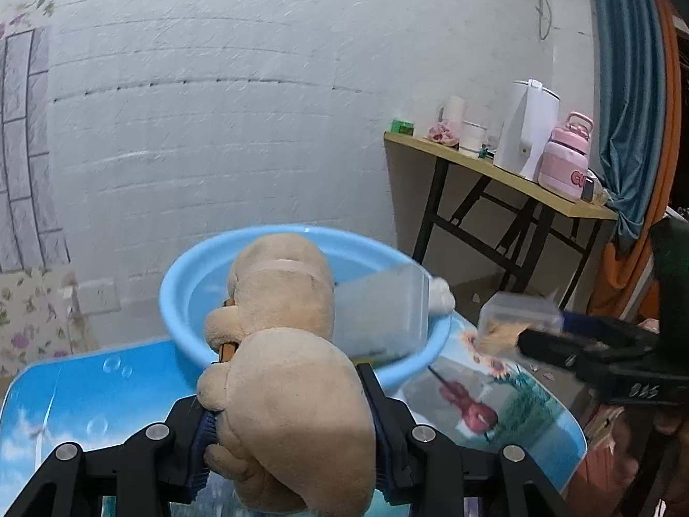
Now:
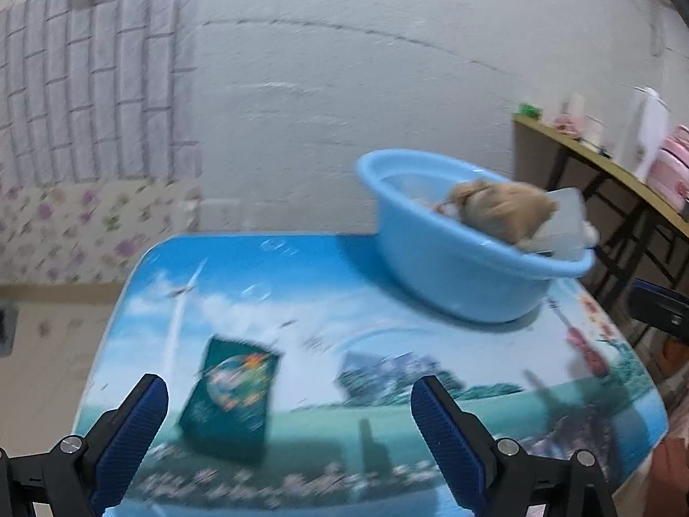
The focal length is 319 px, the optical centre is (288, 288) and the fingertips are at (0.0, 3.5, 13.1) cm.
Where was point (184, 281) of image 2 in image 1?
[39, 420]
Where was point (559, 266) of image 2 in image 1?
[392, 373]
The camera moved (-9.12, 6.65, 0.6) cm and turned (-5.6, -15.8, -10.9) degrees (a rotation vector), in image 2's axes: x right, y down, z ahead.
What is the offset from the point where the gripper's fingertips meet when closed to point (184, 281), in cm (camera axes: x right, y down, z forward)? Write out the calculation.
Same point in image 1: (39, 420)
Lens distortion: too large to triangulate
Depth by eye ≈ 27.8 cm
Right of the camera ≈ -9.4 cm
Down from the camera ≈ -0.6 cm
From the fingertips = (right, down, depth) - fingertips = (-9.4, -0.6, 27.8) - (0.0, 3.5, 13.1) = (-9.4, -4.1, 14.7) cm
Is that point where the fingertips would close? no
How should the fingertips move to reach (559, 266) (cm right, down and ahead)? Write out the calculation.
Same point in image 1: (392, 373)
Lens distortion: too large to triangulate
Depth by eye ≈ 15.9 cm
Right of the camera ≈ 18.6 cm
Down from the camera ≈ -1.5 cm
From the fingertips = (right, down, depth) - fingertips = (18.6, -1.5, 15.9) - (0.0, 3.5, 13.1) = (18.6, -5.0, 2.8) cm
Is that point where the fingertips would close? no
